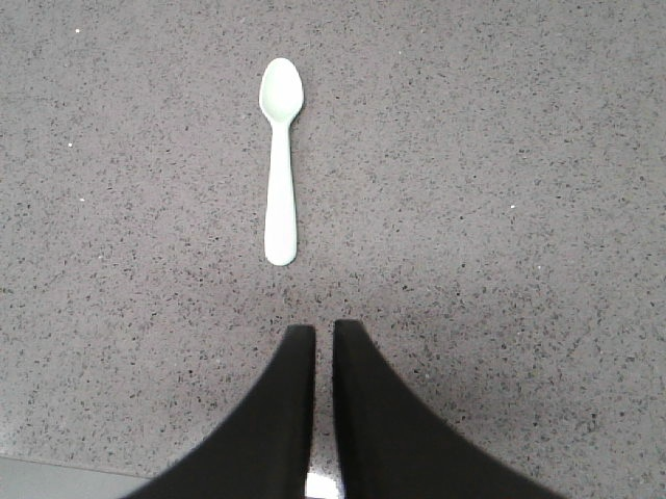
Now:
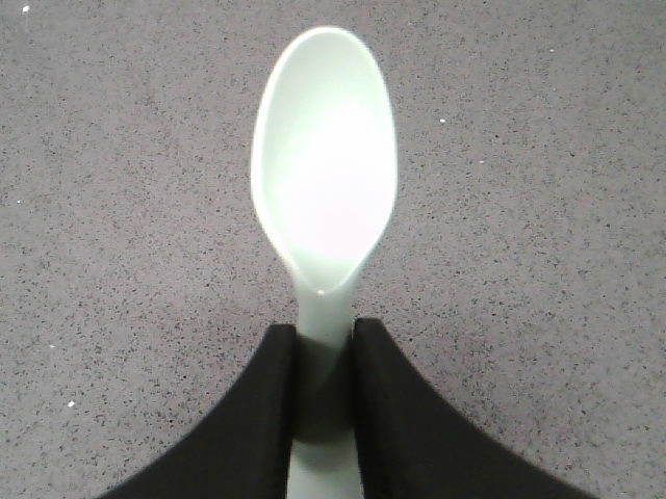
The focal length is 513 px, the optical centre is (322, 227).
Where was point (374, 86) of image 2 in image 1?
moved
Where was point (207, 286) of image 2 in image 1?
[244, 151]
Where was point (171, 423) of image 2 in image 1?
[201, 283]
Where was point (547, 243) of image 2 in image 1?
[627, 126]
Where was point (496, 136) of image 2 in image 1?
[578, 8]
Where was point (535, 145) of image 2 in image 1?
[622, 19]
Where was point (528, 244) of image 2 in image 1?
[604, 126]
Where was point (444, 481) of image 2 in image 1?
on the gripper
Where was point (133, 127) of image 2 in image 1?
out of view
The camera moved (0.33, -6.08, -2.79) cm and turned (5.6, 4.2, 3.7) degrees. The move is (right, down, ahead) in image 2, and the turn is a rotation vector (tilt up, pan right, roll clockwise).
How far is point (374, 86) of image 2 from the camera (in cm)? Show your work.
Match in image 1: it moved, so can't triangulate
Estimated depth ≈ 13.5 cm
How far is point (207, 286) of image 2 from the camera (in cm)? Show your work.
Match in image 1: (244, 151)
Lens distortion: small
Without the rotation = (244, 151) rotated by (-5.6, -4.2, -3.7) degrees = (203, 207)
Parallax in y = 207 - 286 = -79 px
Pixels from centre = 207 - 227 = -20 px
Depth = (focal length · move down - pixels from centre · move ahead) / parallax = (513 · (-6.08) - (-20) · (-2.79)) / (-79) = (-3119.04 - 55.8) / (-79) = -3174.84 / (-79) = 40.2 cm
